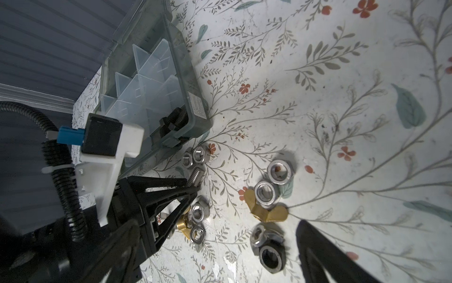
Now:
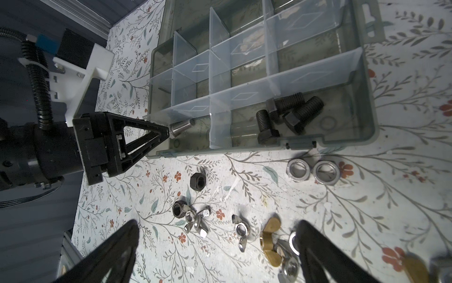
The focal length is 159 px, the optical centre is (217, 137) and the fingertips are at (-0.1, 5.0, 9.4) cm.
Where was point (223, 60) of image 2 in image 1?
[135, 102]
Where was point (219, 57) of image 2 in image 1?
[130, 102]
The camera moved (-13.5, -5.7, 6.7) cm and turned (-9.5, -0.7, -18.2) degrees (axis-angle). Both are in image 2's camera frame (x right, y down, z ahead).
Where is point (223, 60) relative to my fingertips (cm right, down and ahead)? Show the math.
In image 1: (135, 102)
Lens distortion: small
Without the rotation = (135, 102) rotated by (9.5, 0.7, 18.2) degrees = (152, 48)
Disparity in x = 152 − 223 = -71 px
Pixels from centre = 152 − 217 = -65 px
Depth = (focal length × move right − pixels from centre × move ahead) ÷ disparity = (159 × (-13.5) − (-65) × 6.7) ÷ (-71) = (-2146.5 − (-435.5)) ÷ (-71) = -1711 ÷ (-71) = 24.1 cm
Right of the camera ≈ 0.9 cm
Down from the camera ≈ -11.1 cm
Offset = (right, down, depth) − fingertips = (0.9, -11.1, 24.1) − (-0.1, 5.0, 9.4) = (1.0, -16.1, 14.7) cm
Would the fingertips close on that exact spot? no
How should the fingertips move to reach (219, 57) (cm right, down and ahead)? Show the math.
In image 1: (130, 102)
Lens distortion: small
Without the rotation = (130, 102) rotated by (9.5, 0.7, 18.2) degrees = (147, 46)
Disparity in x = 147 − 219 = -72 px
Pixels from centre = 147 − 217 = -70 px
Depth = (focal length × move right − pixels from centre × move ahead) ÷ disparity = (159 × (-13.5) − (-70) × 6.7) ÷ (-72) = (-2146.5 − (-469)) ÷ (-72) = -1677.5 ÷ (-72) = 23.3 cm
Right of the camera ≈ 0.3 cm
Down from the camera ≈ -11.0 cm
Offset = (right, down, depth) − fingertips = (0.3, -11.0, 23.3) − (-0.1, 5.0, 9.4) = (0.4, -16.0, 13.9) cm
Would the fingertips close on that exact spot? no
